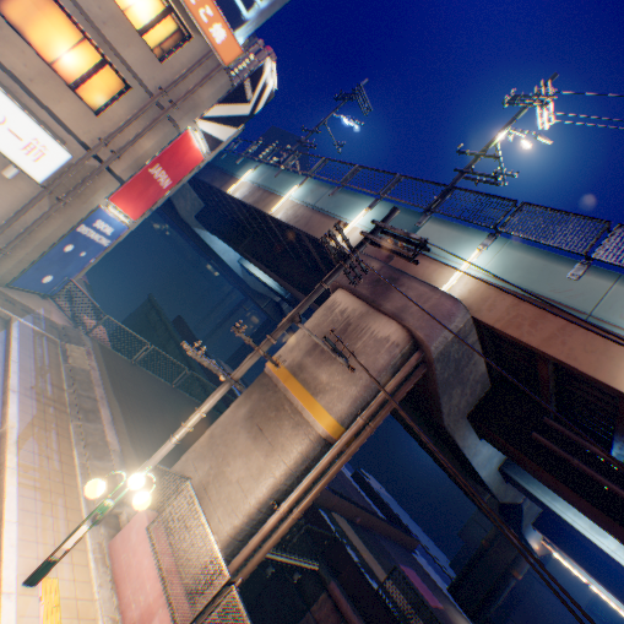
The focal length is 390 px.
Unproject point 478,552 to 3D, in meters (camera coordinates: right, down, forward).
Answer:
(13.64, 19.46, 31.91)

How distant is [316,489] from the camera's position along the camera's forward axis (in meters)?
9.66

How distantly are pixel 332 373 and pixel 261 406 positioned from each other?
7.27 feet

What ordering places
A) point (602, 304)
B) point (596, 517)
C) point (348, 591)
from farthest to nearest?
point (348, 591) → point (596, 517) → point (602, 304)

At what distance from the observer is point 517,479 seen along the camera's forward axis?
49.0 feet

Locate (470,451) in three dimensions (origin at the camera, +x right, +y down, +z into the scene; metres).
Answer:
(5.42, 4.73, 13.25)

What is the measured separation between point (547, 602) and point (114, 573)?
43.6m

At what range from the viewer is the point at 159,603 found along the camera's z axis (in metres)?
7.28

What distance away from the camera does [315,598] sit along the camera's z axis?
15.9 meters

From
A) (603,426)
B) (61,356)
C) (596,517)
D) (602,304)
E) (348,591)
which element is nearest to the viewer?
(602,304)

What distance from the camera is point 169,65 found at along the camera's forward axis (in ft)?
47.2

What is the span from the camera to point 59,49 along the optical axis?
43.0 ft

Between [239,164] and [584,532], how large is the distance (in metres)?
23.6

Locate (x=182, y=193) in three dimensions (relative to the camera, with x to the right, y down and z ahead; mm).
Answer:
(-9746, -9060, 29977)

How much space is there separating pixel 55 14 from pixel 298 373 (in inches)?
545

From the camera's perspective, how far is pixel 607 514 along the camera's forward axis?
29.5 feet

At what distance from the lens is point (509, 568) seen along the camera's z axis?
99.4ft

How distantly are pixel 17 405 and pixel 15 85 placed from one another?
32.4 ft

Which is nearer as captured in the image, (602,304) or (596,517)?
(602,304)

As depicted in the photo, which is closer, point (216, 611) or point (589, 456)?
point (216, 611)

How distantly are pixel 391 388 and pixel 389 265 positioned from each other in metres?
3.57

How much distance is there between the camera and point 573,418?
409 inches

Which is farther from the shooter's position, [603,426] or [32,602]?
[603,426]
